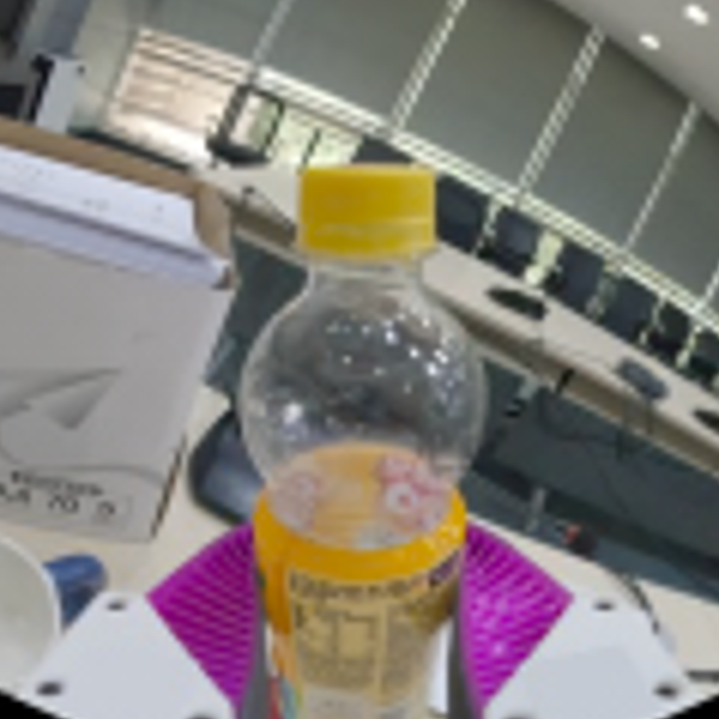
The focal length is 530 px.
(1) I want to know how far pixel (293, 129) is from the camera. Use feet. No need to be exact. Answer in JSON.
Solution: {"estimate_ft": 15}
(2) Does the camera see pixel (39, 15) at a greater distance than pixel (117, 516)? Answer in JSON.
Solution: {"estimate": true}
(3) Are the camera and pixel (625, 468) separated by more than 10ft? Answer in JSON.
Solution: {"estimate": false}
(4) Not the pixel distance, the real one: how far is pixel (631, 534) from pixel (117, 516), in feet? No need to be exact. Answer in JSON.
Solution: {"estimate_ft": 8}
